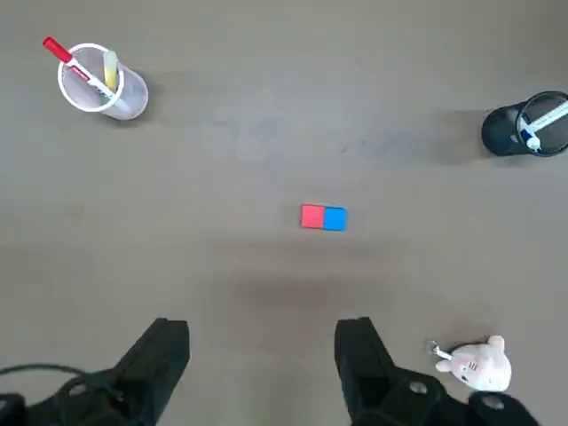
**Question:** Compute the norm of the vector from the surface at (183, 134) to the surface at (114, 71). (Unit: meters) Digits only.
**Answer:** 0.137

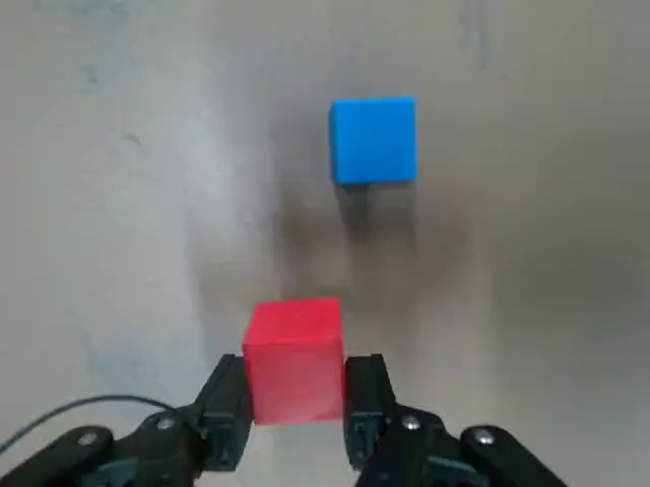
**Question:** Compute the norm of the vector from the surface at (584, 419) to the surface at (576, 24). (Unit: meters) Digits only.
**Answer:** 0.222

